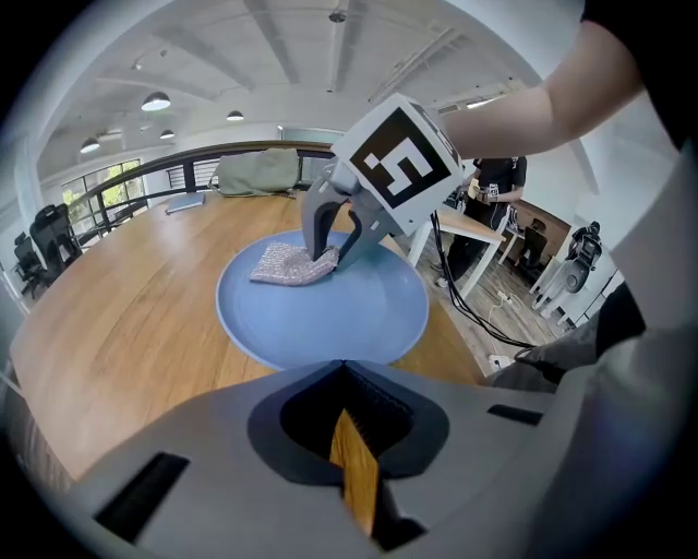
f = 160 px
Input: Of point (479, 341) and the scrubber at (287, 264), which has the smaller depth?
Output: the scrubber at (287, 264)
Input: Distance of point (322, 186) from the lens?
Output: 15.3 centimetres
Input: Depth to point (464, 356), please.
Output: 15.9 centimetres
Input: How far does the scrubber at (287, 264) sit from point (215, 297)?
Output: 10.3 centimetres
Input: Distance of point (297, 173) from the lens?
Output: 57.0 centimetres
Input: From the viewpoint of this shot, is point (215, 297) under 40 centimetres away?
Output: yes
